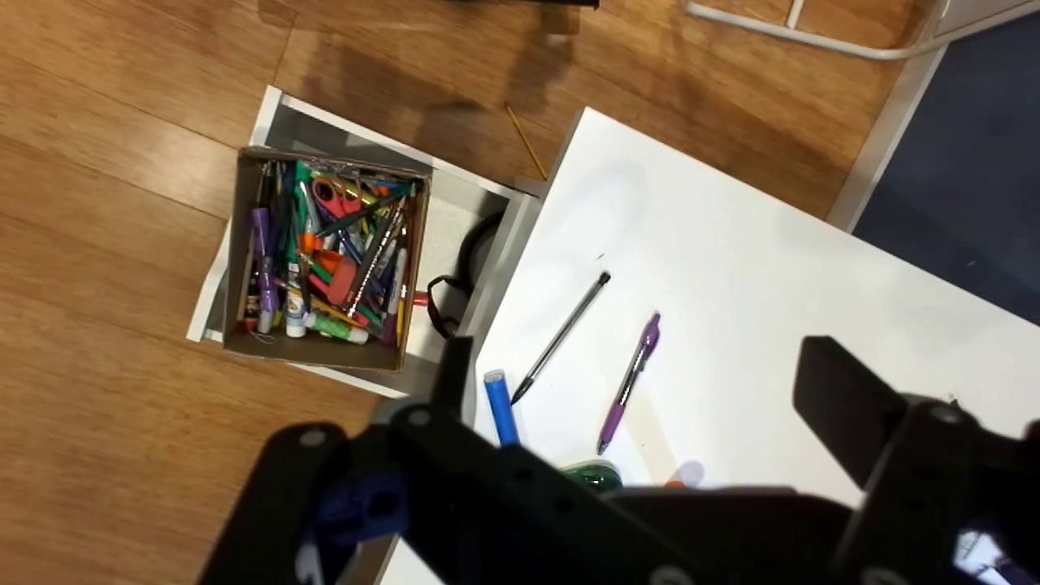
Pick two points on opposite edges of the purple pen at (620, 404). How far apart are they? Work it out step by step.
True size: about 14.2 cm
Opposite edges: (600, 454), (659, 314)
Size in pixels = sqrt((659 - 600)^2 + (454 - 314)^2) = 152 px
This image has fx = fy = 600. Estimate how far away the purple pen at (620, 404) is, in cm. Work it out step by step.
Depth = focal length * true size / size in pixels = 600 * 14.2 / 152 = 56.1 cm
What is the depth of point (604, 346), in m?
0.540
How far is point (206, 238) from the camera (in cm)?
118.5
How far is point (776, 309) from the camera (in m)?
0.554
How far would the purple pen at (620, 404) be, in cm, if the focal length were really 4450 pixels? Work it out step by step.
Depth = focal length * true size / size in pixels = 4450 * 14.2 / 152 = 415.7 cm
